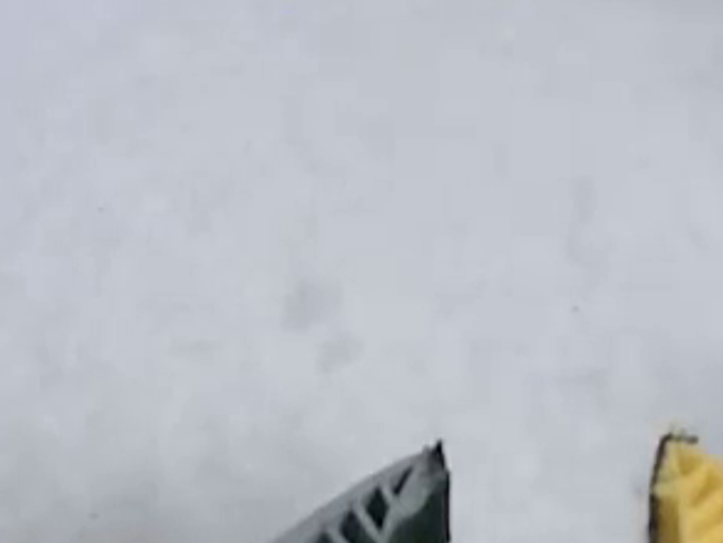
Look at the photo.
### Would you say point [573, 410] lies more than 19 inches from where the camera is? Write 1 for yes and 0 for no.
0

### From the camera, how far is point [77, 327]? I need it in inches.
8.4 inches

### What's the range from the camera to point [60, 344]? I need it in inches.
8.3 inches

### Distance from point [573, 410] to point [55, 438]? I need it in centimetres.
9.3 centimetres

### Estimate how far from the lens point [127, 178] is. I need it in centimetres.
23.2 centimetres

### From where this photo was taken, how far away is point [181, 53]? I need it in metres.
0.252 metres

